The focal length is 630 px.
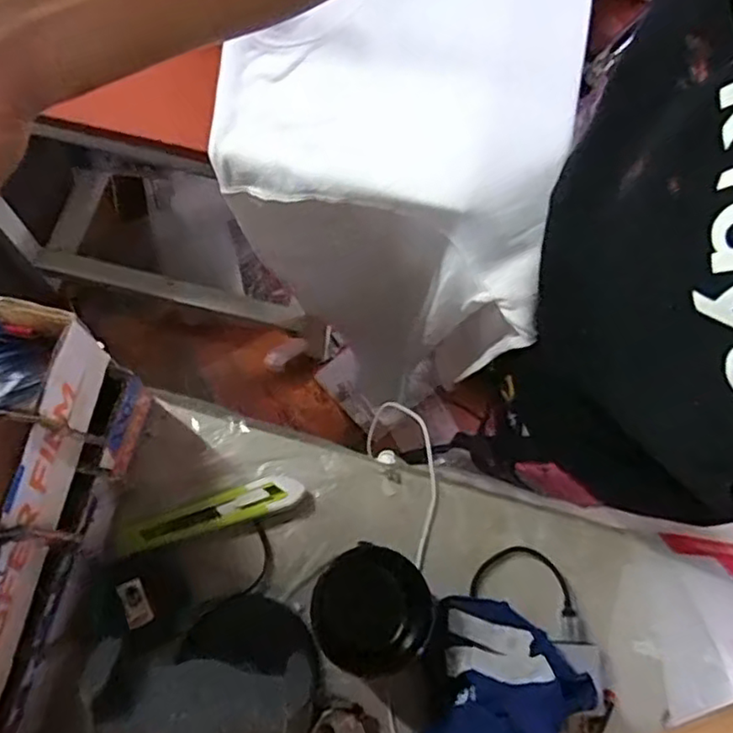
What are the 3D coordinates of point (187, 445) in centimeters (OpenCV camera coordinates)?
(-15.7, 6.8, 54.8)

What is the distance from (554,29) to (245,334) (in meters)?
0.983

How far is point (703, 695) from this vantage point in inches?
19.43

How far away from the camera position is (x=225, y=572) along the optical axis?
1.696 ft

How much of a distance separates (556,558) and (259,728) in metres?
0.380

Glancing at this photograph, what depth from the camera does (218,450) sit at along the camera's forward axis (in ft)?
1.805

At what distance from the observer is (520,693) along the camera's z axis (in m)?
0.457

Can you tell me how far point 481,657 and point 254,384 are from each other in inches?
37.85

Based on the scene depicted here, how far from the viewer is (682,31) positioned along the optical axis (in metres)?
0.280

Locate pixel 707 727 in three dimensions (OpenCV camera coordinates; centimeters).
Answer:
(11.3, 12.0, 22.6)

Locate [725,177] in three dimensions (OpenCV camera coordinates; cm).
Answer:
(13.4, -7.1, 24.3)

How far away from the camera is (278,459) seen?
0.555 m

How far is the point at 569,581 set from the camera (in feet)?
1.766

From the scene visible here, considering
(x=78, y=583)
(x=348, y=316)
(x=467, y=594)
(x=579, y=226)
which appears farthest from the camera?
(x=348, y=316)

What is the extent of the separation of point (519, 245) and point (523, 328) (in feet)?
0.225

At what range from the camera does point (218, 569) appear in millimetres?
516

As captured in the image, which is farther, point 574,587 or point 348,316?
point 348,316

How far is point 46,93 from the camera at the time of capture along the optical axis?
24.6cm

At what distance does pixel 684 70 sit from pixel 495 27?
0.969 feet

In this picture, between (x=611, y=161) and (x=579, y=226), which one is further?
(x=579, y=226)

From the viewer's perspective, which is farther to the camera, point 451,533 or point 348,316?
point 348,316

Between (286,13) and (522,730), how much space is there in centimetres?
46.8

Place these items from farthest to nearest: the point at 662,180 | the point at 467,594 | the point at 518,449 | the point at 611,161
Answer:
the point at 518,449 > the point at 467,594 > the point at 611,161 > the point at 662,180
